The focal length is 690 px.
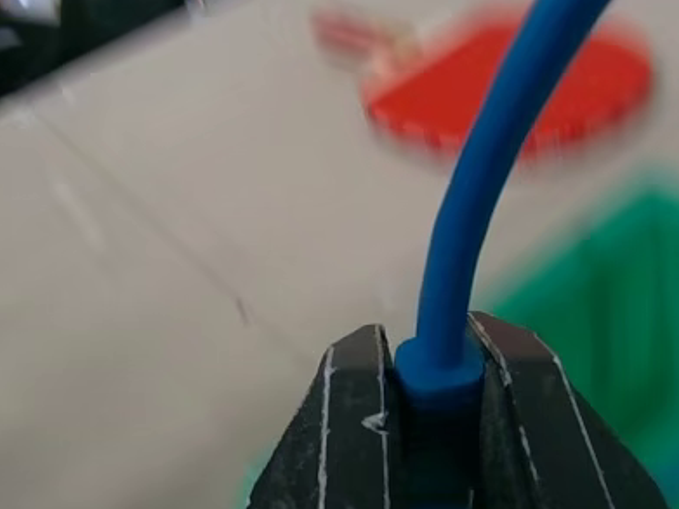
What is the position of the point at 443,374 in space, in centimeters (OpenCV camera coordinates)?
(1.2, 1.4, 7.9)

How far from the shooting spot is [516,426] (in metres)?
0.068

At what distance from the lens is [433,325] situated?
79mm

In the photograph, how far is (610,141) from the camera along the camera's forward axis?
1.145 ft

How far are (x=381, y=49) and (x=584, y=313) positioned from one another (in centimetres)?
33.7

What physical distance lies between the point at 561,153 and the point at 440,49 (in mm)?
148

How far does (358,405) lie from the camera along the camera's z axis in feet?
0.241

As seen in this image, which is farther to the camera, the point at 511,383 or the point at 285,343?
the point at 285,343

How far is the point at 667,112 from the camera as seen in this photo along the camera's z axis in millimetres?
355

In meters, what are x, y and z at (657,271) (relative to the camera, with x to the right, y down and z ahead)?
(0.096, 0.005, 0.204)

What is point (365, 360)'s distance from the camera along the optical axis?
8.1 cm

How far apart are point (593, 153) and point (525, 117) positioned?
0.301 m

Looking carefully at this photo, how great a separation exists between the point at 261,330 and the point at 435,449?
0.230m

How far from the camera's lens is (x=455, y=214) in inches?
2.87

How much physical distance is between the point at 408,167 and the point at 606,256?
0.183 meters

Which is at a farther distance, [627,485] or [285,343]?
[285,343]

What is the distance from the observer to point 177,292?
1.136 ft

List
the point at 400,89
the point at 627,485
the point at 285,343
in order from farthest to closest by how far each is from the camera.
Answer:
the point at 400,89 → the point at 285,343 → the point at 627,485

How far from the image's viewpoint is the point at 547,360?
0.079 meters

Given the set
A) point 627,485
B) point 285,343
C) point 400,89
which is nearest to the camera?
point 627,485

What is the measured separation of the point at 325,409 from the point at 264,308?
0.814ft

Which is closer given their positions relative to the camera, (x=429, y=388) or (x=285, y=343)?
(x=429, y=388)

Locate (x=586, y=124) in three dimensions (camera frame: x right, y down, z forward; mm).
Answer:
(125, -66, 347)
